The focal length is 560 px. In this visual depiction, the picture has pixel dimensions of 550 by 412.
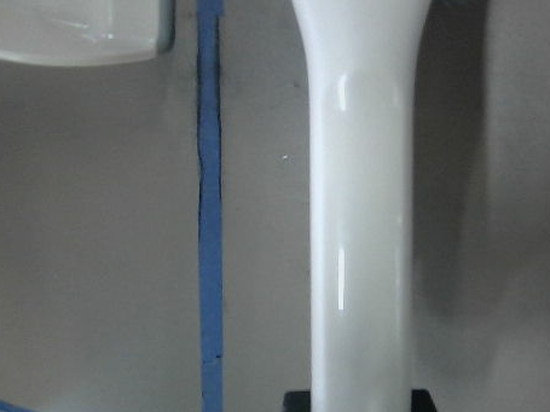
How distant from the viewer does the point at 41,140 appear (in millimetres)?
234

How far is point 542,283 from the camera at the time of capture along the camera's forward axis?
0.17m

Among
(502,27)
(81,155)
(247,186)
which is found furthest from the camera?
(81,155)

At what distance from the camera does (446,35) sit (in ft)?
0.53

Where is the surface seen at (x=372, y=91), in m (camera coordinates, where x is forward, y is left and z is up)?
(0.126, -0.022, 0.026)

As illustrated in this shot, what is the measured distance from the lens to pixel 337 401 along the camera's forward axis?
131mm

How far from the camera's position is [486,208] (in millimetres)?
170

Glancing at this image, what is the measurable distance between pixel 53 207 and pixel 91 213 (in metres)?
0.02

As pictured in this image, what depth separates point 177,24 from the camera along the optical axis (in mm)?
194

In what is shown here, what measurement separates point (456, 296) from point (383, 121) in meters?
0.08

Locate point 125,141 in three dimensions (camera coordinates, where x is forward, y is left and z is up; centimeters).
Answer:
(21.8, 5.6, 2.4)

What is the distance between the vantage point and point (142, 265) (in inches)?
9.17

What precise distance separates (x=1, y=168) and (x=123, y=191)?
0.06 meters

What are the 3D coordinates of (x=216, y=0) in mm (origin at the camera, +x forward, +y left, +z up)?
(186, 19, 67)

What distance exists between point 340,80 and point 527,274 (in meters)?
0.09

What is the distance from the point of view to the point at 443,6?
15.9cm

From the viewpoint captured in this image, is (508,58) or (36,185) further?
(36,185)

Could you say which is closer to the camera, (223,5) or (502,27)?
(502,27)

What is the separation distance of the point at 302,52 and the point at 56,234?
13.7cm

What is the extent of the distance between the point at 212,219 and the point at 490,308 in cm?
10.4

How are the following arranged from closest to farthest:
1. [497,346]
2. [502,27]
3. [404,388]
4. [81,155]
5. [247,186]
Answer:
[404,388]
[502,27]
[497,346]
[247,186]
[81,155]

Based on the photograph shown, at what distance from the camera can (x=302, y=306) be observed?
0.21m
